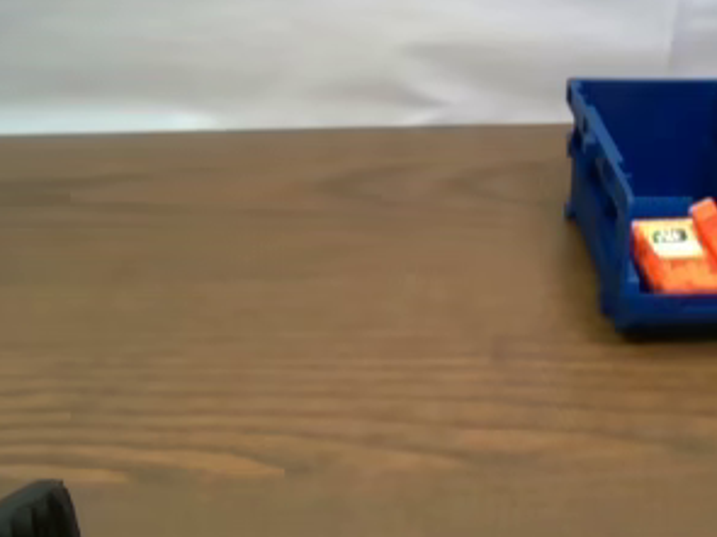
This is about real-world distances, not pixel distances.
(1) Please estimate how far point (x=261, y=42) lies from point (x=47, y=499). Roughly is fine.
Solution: roughly 54 cm
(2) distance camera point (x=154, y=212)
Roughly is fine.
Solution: roughly 52 cm
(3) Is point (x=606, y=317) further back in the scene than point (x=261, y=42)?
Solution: no
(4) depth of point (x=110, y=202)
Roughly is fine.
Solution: roughly 54 cm
